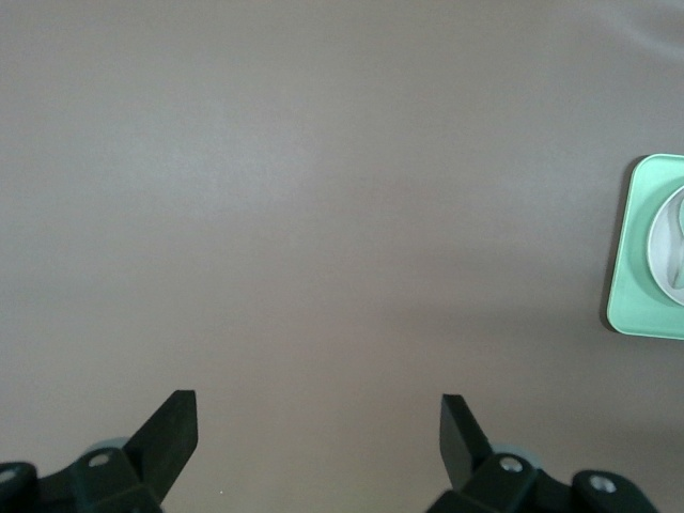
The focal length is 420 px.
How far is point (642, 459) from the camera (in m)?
0.648
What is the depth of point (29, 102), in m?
0.599
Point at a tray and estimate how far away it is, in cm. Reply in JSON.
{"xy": [636, 266], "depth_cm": 60.7}
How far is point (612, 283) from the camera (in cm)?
61.1
